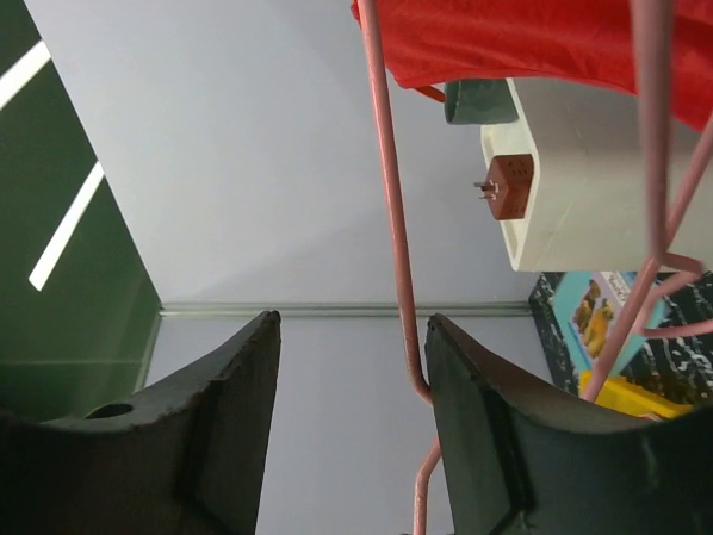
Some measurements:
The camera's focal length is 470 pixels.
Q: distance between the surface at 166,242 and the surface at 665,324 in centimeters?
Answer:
I get 95.5cm.
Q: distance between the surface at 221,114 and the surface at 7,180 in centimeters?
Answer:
I get 212.0cm.
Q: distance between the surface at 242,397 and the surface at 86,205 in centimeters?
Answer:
I get 298.1cm.
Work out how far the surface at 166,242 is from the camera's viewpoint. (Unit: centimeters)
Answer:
The camera is 103.3cm from the surface at 166,242.
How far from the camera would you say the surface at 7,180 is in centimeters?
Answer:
The surface at 7,180 sits about 228.4cm away.
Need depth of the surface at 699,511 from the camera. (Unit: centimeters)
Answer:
3.7cm.
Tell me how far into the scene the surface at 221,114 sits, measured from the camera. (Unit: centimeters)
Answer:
Estimated at 79.6cm.
